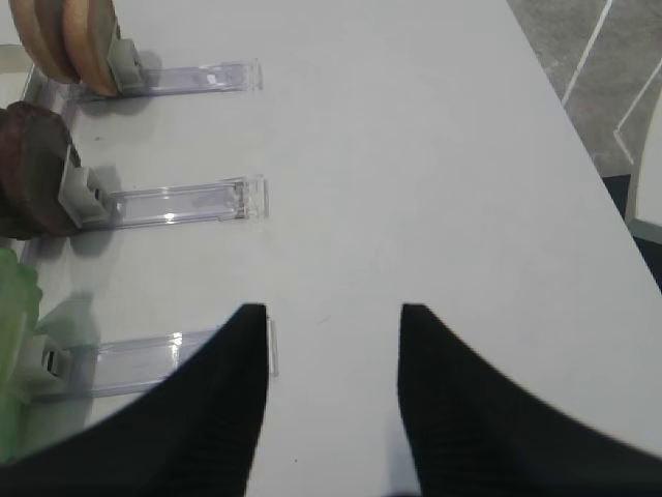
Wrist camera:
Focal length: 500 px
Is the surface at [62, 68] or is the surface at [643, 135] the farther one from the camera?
the surface at [643, 135]
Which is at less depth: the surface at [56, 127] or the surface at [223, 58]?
the surface at [56, 127]
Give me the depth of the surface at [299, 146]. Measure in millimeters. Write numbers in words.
four hundred thirty-five millimetres
